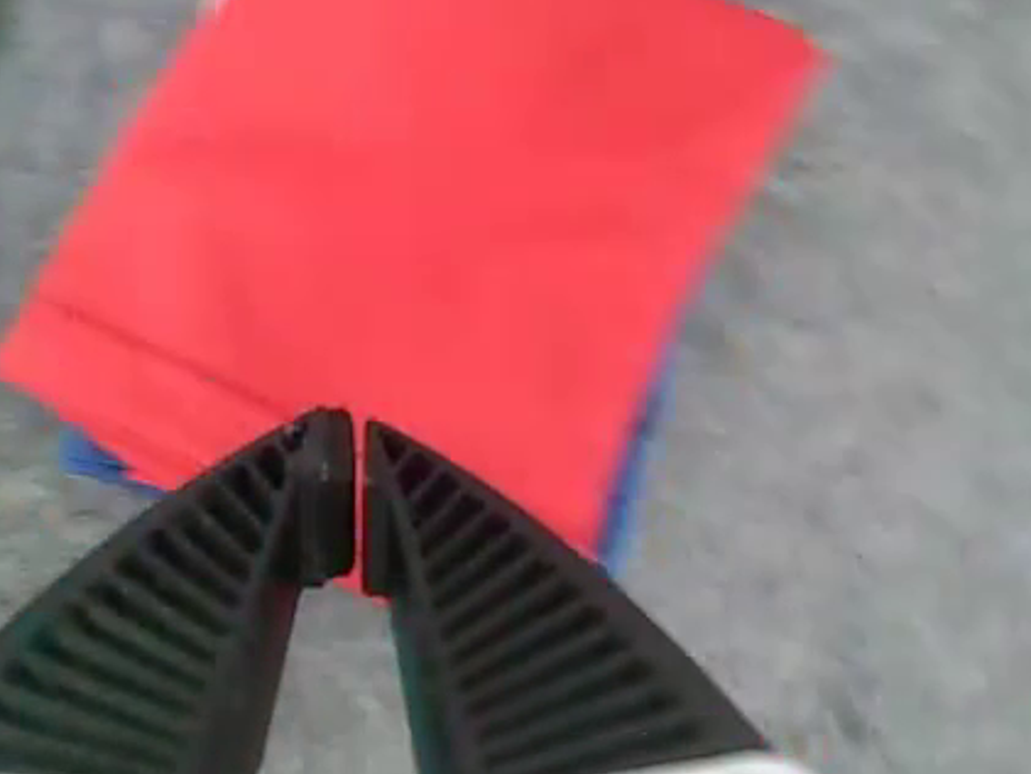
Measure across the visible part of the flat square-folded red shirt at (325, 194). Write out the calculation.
True span ≈ 13.1 cm
Opposite edges: (144, 107), (662, 357)
Span in pixels = sqrt((662 - 144)^2 + (357 - 107)^2) = 575 px
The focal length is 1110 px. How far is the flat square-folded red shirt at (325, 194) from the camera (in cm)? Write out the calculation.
Distance from the camera = focal length * true span / span in pixels = 1110 * 13.1 / 575 = 25.3 cm
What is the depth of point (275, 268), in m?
0.246
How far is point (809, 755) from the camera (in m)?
0.331
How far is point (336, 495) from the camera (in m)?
0.123
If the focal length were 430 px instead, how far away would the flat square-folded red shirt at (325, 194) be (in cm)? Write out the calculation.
Distance from the camera = focal length * true span / span in pixels = 430 * 13.1 / 575 = 9.8 cm
